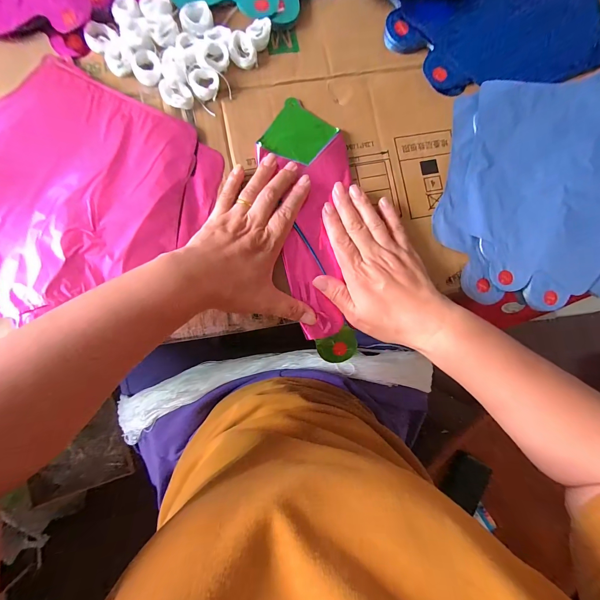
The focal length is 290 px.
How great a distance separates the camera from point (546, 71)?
0.33 m

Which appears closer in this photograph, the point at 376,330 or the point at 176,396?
the point at 376,330

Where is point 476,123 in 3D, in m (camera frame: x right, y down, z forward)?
(0.190, -0.190, 0.313)

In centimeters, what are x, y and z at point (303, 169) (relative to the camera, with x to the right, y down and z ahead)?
(0.4, -13.4, 29.6)

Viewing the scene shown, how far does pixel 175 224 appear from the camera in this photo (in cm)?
28.5

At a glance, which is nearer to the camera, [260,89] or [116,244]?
[116,244]

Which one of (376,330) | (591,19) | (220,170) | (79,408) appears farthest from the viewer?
(591,19)

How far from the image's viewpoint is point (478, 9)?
32.0 centimetres

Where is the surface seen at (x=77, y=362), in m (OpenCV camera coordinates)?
(-0.141, 0.040, 0.183)

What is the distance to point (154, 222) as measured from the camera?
282 millimetres

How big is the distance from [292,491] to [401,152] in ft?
1.07

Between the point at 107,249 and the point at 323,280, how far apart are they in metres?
0.21

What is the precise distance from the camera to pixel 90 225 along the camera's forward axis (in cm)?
27.2

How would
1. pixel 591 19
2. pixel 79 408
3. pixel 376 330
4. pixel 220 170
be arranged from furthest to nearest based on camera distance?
1. pixel 591 19
2. pixel 220 170
3. pixel 376 330
4. pixel 79 408

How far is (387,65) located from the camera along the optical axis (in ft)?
1.03

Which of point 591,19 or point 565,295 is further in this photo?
point 591,19

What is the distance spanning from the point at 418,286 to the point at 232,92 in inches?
10.71

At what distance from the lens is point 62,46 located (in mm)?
298

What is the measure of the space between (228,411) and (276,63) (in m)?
0.40

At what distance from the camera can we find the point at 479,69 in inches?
12.44

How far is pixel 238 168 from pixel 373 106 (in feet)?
0.53

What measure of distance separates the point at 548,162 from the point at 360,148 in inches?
8.14

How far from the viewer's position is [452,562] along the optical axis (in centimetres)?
14.8
